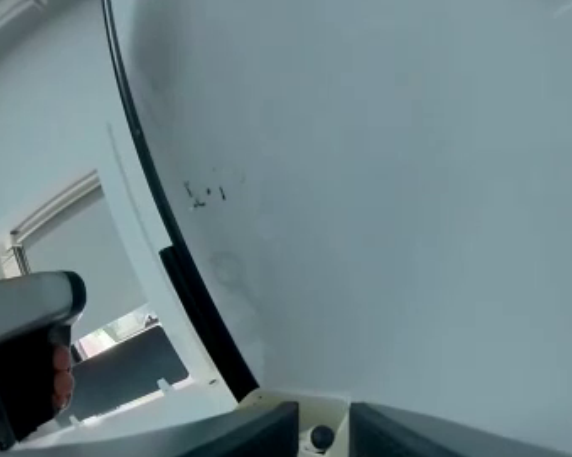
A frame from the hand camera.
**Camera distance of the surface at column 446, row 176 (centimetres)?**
10.4

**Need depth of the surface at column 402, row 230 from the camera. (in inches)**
4.8

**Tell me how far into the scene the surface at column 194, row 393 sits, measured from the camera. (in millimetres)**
814

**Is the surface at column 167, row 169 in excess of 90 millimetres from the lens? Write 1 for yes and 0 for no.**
1

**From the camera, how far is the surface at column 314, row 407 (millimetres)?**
168

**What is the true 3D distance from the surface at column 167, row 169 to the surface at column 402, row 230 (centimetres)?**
20.3

